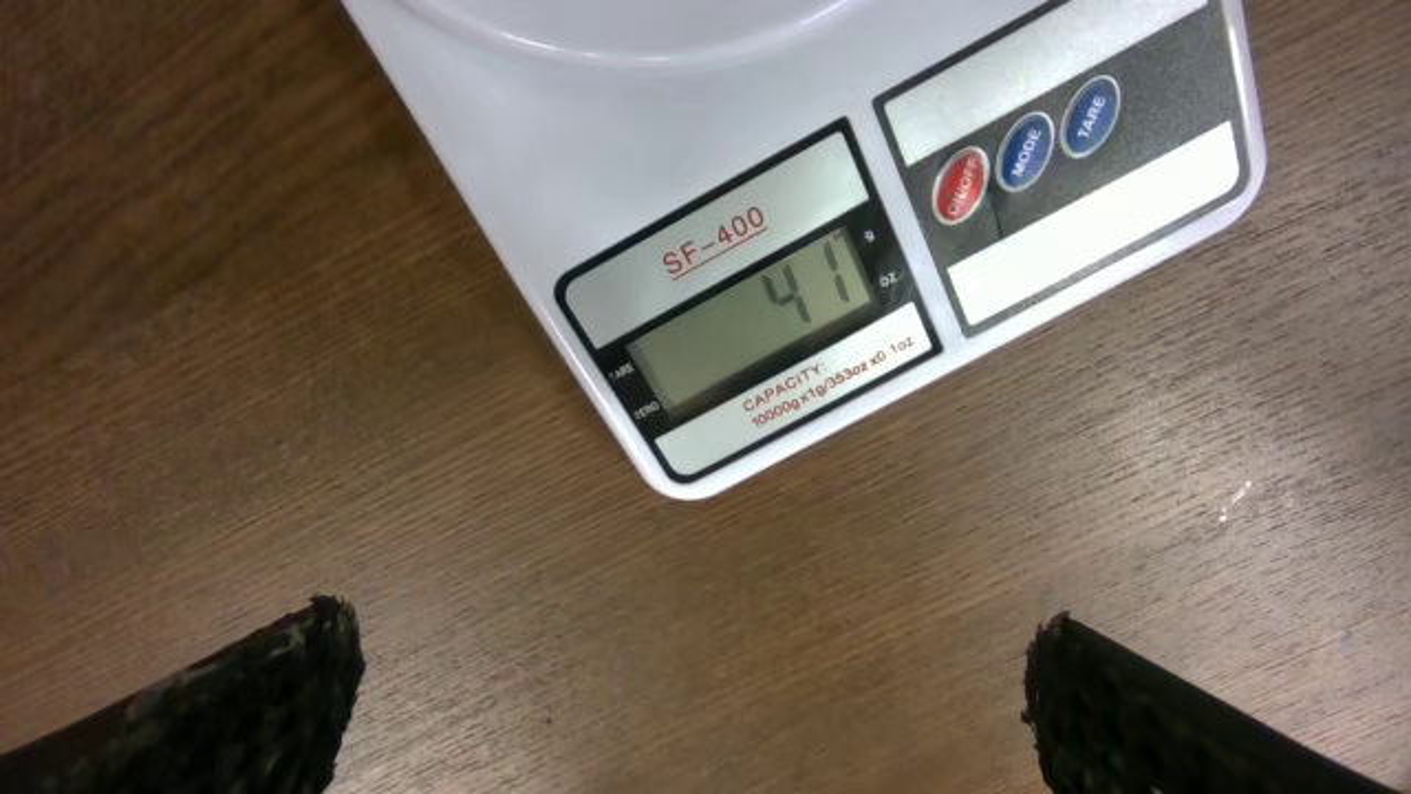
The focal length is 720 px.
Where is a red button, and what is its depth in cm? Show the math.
Position in the image: (962, 179)
Edges: (961, 151), (961, 221)
Size in the image = 221 - 151 = 70 px
Actual size ≈ 1.4 cm
Distance = focal length × actual size / size in the image = 720 × 1.4 / 70 = 14.4 cm
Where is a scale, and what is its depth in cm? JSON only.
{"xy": [801, 190], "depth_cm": 14.5}
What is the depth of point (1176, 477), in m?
0.19
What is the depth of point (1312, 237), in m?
0.17
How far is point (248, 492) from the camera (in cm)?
18.0
